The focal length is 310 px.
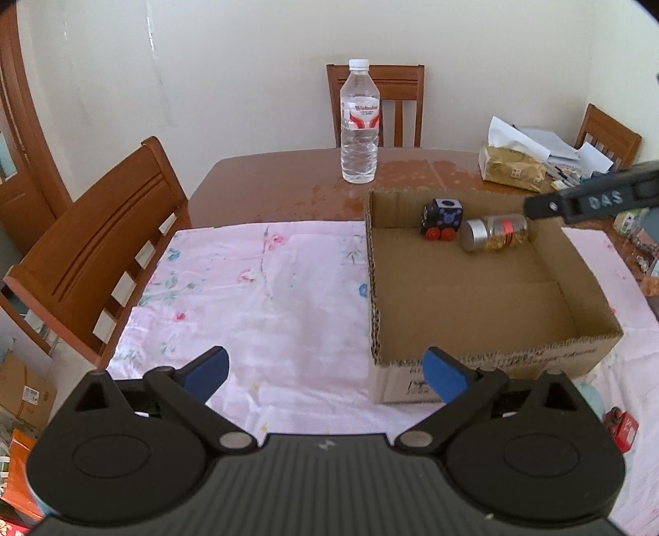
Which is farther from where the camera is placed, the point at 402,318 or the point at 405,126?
the point at 405,126

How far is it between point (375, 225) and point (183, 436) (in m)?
0.38

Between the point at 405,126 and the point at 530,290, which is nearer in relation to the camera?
the point at 530,290

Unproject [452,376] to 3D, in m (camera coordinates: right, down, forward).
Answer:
(0.049, 0.038, 0.106)

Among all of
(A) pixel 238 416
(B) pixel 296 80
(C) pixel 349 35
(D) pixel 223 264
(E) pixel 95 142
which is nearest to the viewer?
(A) pixel 238 416

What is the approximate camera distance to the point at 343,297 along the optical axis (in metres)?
0.35

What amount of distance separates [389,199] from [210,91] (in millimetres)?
1147

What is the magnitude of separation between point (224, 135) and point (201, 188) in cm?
82.6

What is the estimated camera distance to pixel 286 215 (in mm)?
479

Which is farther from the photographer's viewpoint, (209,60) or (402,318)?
(209,60)

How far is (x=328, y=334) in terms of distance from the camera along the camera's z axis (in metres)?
0.31

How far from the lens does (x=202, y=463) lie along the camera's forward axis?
0.05 meters

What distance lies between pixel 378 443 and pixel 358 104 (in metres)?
0.49

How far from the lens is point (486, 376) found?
0.09 meters

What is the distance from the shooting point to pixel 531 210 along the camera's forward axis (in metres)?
0.18

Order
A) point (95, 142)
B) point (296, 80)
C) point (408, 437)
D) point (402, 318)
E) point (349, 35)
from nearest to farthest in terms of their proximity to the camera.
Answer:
1. point (408, 437)
2. point (402, 318)
3. point (349, 35)
4. point (296, 80)
5. point (95, 142)

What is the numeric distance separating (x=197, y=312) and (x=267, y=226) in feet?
0.56

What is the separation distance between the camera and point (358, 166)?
1.678 ft

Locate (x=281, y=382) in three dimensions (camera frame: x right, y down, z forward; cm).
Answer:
(-4.2, 9.8, 27.5)

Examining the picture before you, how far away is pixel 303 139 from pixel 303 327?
114.8 centimetres

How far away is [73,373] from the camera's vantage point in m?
1.15

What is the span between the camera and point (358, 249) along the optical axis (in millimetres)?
402

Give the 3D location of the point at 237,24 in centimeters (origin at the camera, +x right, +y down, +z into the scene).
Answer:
(-35.7, -101.3, 88.1)
